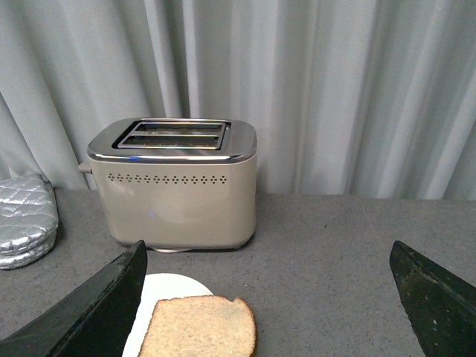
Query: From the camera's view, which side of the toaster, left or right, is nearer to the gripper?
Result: Right.
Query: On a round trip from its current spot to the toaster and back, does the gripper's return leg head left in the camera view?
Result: No.
